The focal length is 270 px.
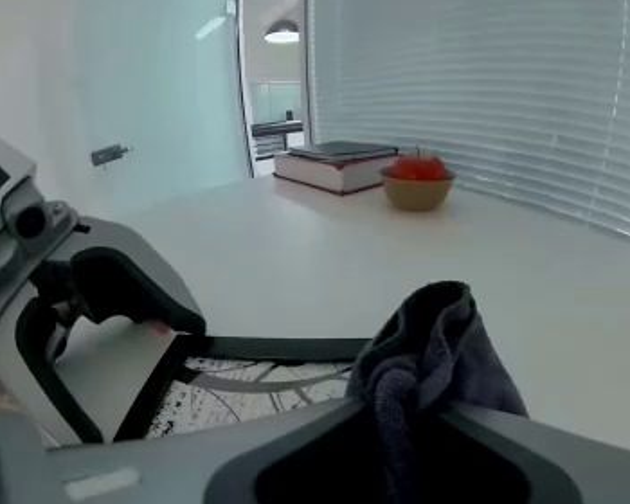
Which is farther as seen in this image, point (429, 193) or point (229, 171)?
point (229, 171)

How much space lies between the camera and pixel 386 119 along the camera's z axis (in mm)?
680

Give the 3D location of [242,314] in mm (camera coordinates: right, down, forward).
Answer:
(-59, 48, 219)

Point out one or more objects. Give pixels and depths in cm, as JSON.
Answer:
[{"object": "cloth", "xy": [429, 350], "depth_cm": 9.7}]

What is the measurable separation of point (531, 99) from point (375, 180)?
32.5cm

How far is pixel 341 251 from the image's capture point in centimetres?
29.0

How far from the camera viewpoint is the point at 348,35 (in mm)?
705

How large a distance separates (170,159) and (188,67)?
0.551m

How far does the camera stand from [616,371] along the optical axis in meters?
0.094

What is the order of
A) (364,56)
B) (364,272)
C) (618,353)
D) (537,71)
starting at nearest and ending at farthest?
(618,353) < (364,272) < (537,71) < (364,56)

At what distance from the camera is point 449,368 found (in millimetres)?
90

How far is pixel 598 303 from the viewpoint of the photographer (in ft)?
0.493

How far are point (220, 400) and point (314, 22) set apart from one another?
1.119 m

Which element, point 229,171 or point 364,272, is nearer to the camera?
point 364,272

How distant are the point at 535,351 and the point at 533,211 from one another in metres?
0.339

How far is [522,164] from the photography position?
1.284 feet

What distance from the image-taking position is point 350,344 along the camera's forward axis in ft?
0.539

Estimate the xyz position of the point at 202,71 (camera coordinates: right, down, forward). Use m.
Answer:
(-0.740, -1.083, 1.549)
